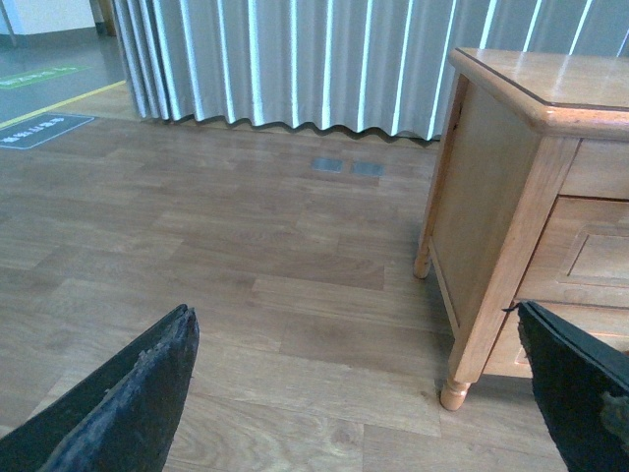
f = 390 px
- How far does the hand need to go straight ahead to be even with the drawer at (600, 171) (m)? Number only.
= 0.302
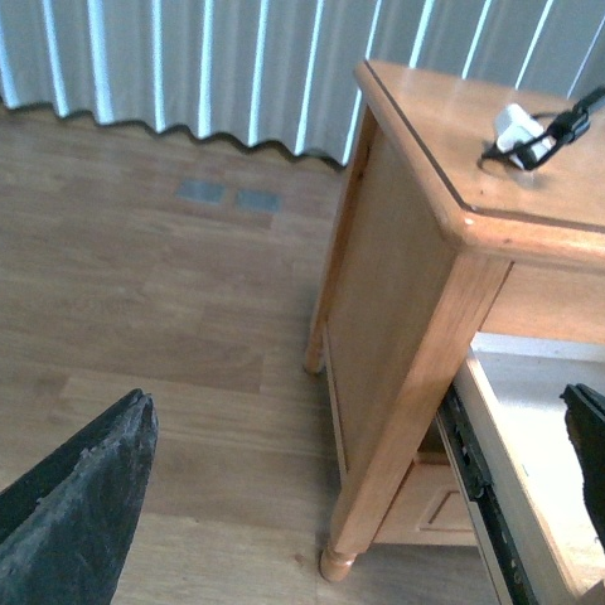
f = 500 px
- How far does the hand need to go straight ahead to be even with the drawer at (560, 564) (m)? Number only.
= 0.079
